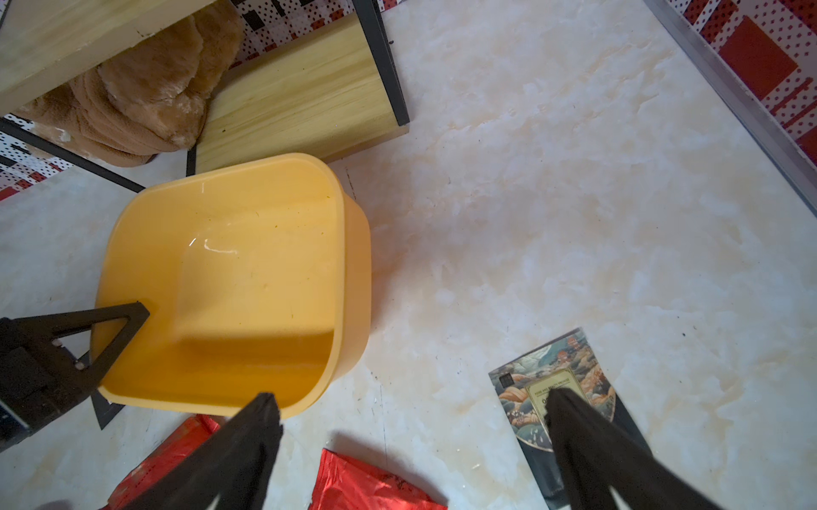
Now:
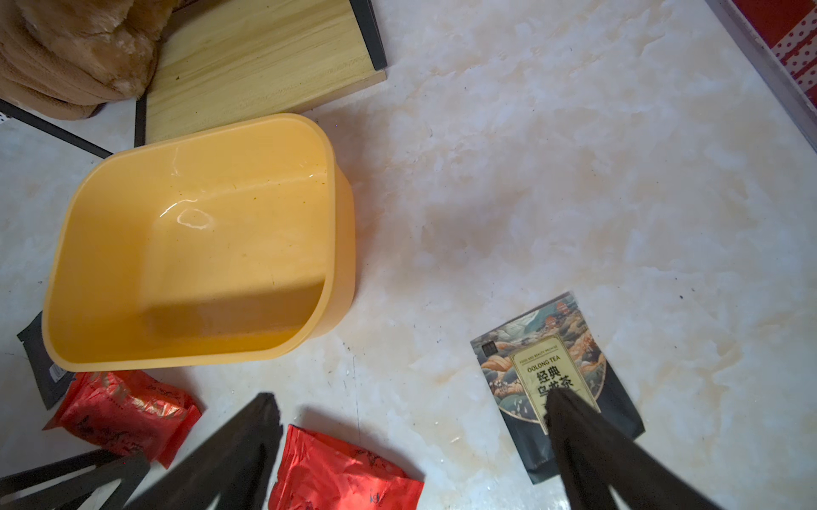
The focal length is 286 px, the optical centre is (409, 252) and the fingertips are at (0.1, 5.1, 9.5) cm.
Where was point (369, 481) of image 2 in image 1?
[397, 504]
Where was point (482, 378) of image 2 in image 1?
[500, 408]
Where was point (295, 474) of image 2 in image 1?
[329, 496]
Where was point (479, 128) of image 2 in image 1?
[492, 176]
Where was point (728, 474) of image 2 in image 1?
[736, 506]
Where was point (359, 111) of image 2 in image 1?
[384, 161]
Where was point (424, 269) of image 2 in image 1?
[444, 305]
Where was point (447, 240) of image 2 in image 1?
[465, 278]
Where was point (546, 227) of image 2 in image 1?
[556, 267]
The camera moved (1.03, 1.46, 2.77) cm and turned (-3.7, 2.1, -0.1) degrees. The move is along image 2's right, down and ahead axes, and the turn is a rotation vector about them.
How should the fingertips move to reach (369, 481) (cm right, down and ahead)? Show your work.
In image 1: (397, 504)
Lens distortion: small
Corrected for the turn = (397, 504) rotated by (3.7, -2.1, 0.1) degrees = (387, 473)
Shift in x = 387 - 369 = 18 px
Pixels from centre = 387 - 409 = -22 px
Depth = (focal length * move right - pixels from centre * move ahead) / shift = (286 * 1.03 - (-22) * 2.77) / 18 = (294.58 - (-60.94)) / 18 = 355.52 / 18 = 19.8 cm
Right of the camera ≈ -2.8 cm
Down from the camera ≈ 14.8 cm
Offset = (right, down, depth) - fingertips = (-2.8, 14.8, 19.8) - (0.1, 5.1, 9.5) = (-2.9, 9.7, 10.3) cm
Between the fingers? no
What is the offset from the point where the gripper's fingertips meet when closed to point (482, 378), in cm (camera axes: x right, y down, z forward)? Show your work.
In image 1: (500, 408)
Lens distortion: small
Corrected for the turn = (500, 408) rotated by (3.7, -2.1, 0.1) degrees = (486, 383)
Shift in y = 383 - 378 = 5 px, too small to triangulate
Depth ≈ 21.0 cm
Right of the camera ≈ 5.4 cm
Down from the camera ≈ 8.6 cm
Offset = (right, down, depth) - fingertips = (5.4, 8.6, 21.0) - (0.1, 5.1, 9.5) = (5.3, 3.5, 11.5) cm
Between the fingers? no
